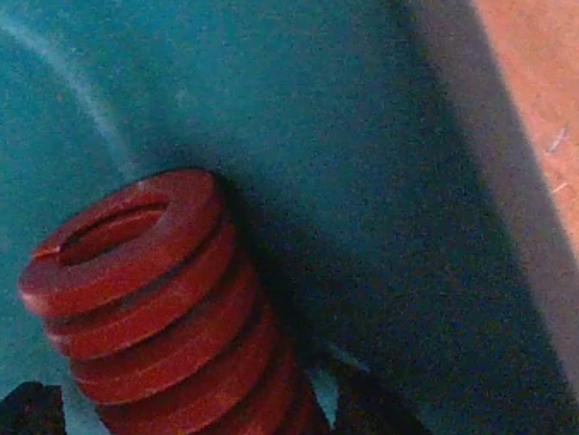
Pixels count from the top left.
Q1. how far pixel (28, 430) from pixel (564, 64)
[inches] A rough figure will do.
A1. 5 in

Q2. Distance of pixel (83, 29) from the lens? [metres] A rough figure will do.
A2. 0.08 m

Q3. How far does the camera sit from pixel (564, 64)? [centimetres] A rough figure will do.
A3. 14 cm

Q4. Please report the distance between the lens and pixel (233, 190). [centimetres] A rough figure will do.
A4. 8 cm

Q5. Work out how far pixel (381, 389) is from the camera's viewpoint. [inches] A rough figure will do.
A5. 3 in

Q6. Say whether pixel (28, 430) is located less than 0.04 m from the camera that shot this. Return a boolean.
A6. False

